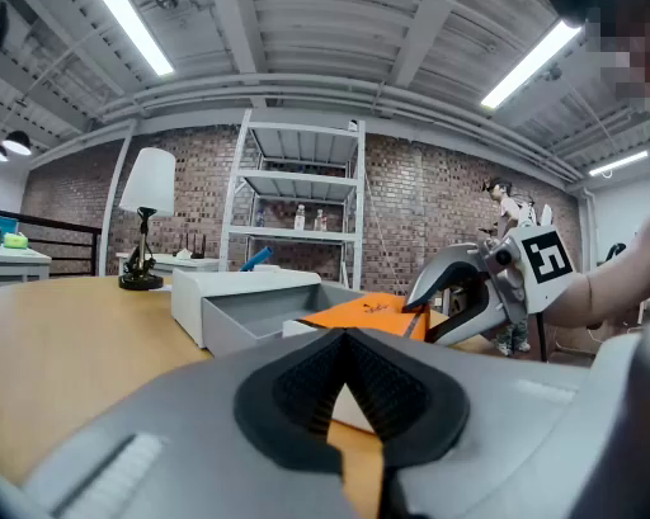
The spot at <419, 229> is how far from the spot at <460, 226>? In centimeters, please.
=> They're about 64.3cm apart.
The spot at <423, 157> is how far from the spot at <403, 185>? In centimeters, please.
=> They're about 53.9cm apart.
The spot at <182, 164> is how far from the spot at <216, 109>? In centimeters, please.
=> They're about 80.1cm apart.
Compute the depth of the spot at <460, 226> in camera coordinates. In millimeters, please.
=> It's 2123mm away.
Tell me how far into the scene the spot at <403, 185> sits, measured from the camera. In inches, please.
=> Its depth is about 81.0in.
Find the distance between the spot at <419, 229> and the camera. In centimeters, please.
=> Depth: 207.8cm.
